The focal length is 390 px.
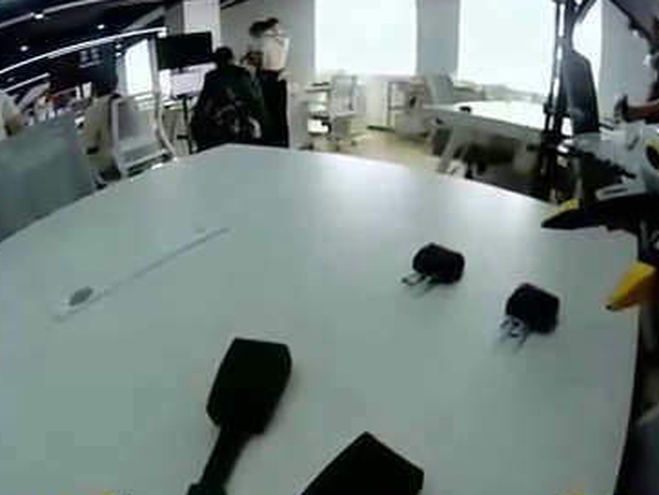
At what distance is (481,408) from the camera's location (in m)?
0.264

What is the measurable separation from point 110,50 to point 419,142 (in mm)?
3238

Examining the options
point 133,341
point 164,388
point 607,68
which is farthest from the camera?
point 607,68

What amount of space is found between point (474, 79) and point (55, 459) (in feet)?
14.052

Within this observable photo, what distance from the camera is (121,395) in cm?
29.2

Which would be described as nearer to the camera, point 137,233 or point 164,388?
point 164,388

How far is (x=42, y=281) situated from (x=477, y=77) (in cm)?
411.4

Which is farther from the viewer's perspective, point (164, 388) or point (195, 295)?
point (195, 295)

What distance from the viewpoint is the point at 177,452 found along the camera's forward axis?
242mm

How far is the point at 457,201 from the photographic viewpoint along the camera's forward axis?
2.138 feet

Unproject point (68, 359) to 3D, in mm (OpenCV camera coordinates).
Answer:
(-287, 108, 337)

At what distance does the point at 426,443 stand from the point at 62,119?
1.186 meters

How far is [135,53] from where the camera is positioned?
194.95 inches

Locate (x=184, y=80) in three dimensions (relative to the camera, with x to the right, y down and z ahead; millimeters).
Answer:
(-1376, -1656, 3304)

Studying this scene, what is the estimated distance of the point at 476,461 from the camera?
0.728ft

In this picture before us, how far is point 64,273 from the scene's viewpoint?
1.695 feet

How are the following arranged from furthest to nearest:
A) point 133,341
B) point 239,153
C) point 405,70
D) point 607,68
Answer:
point 405,70 > point 607,68 > point 239,153 > point 133,341

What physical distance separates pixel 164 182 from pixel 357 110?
361.7 centimetres

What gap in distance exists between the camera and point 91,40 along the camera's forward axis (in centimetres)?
484.5

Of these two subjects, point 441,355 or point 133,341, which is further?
point 133,341

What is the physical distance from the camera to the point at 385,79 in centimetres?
421.5

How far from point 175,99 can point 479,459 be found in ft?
12.568

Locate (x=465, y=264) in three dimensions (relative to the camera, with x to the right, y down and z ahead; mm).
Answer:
(168, 18, 457)
